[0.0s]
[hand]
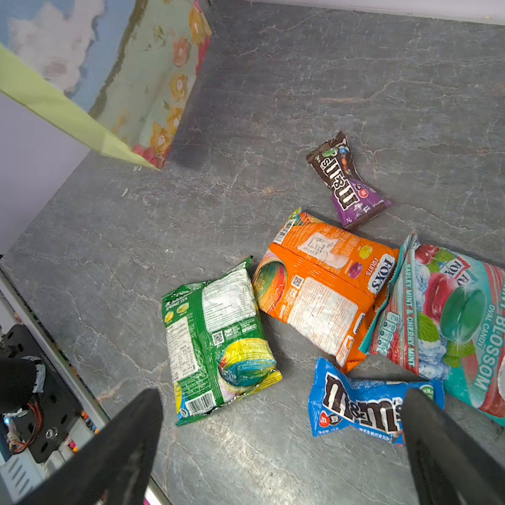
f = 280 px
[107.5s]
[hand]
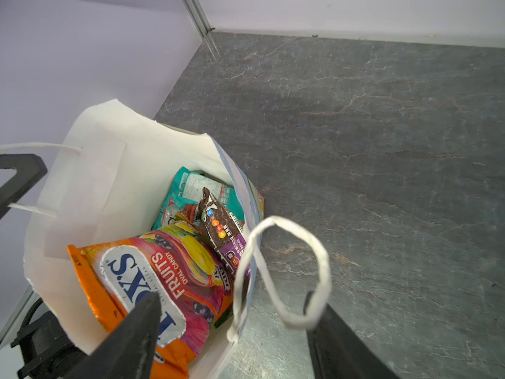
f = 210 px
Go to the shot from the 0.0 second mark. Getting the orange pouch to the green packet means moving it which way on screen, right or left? left
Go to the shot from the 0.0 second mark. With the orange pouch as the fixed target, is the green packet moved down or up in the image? up
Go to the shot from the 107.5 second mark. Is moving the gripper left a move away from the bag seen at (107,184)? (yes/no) no
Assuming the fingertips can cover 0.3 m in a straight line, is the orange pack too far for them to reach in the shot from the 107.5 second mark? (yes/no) no
